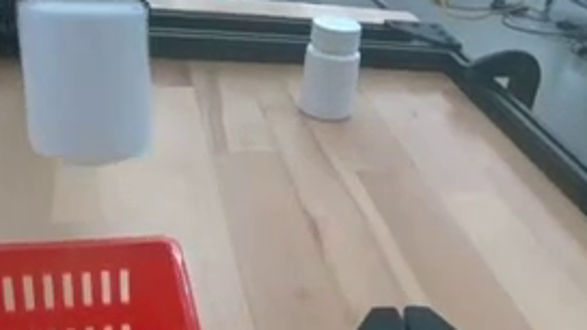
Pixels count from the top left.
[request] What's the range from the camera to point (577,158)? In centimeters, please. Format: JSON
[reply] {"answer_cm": 49.2}
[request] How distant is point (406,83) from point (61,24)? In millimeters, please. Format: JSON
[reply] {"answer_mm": 445}
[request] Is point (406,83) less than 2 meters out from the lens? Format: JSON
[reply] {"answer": true}
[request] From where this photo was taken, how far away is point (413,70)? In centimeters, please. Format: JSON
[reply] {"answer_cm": 66.3}
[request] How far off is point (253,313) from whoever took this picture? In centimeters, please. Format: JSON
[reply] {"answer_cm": 32.9}
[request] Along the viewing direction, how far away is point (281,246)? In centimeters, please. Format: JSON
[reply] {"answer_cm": 38.0}
